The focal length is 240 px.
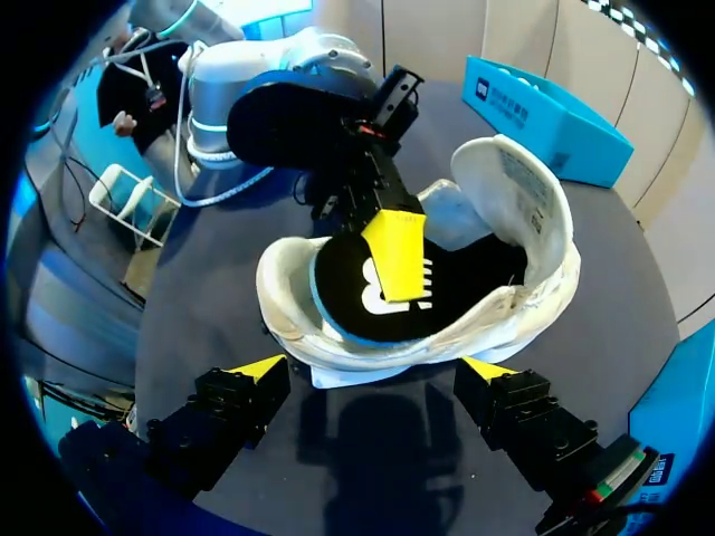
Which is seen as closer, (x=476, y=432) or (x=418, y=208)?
(x=418, y=208)

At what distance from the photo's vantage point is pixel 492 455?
0.140 meters

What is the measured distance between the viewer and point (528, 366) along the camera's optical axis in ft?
0.578

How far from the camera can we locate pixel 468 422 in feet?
0.520

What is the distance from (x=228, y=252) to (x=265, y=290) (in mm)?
206

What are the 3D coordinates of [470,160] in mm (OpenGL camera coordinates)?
(47, 55, -97)

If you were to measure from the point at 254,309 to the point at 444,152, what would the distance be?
354mm

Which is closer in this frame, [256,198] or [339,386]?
[339,386]

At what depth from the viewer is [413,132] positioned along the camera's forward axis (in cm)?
36.8

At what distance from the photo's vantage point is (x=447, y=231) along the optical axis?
0.146 meters

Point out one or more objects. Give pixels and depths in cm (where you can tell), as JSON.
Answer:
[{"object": "black insole", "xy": [349, 299], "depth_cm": 10.0}, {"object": "shoe", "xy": [508, 223]}]

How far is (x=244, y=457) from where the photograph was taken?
0.143 meters

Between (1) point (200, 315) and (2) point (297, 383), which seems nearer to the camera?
(2) point (297, 383)

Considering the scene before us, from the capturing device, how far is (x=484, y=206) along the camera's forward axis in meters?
0.117

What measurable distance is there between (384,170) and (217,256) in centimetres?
24.8

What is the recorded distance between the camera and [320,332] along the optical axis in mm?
111

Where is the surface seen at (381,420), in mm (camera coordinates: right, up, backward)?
(6, -119, -165)

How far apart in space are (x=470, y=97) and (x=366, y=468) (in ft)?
2.358
